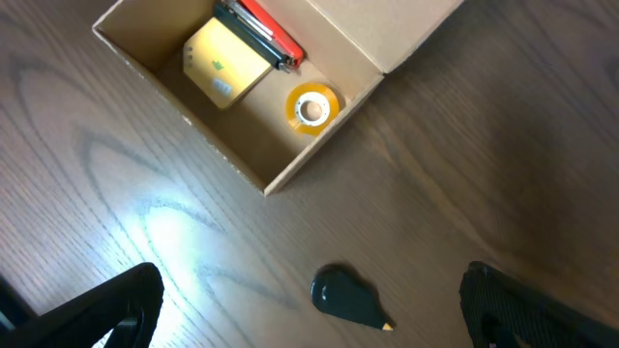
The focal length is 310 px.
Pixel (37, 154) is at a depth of 34 cm.
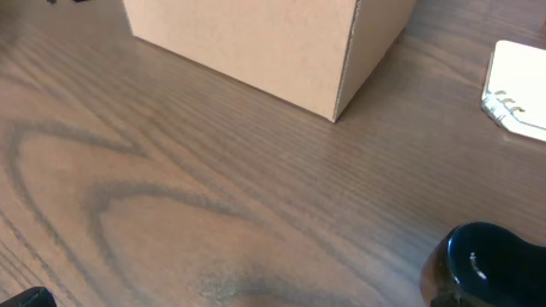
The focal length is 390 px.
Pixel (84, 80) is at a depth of 30 cm.
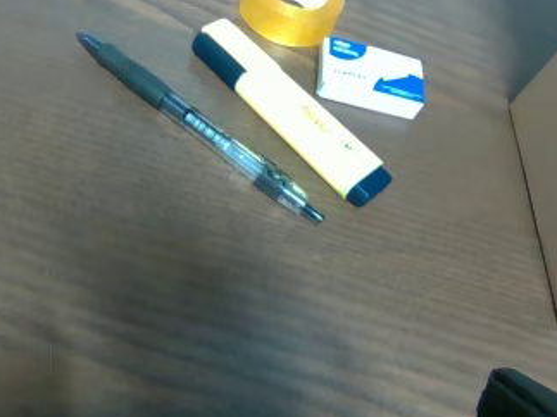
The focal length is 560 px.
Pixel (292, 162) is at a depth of 26 cm.
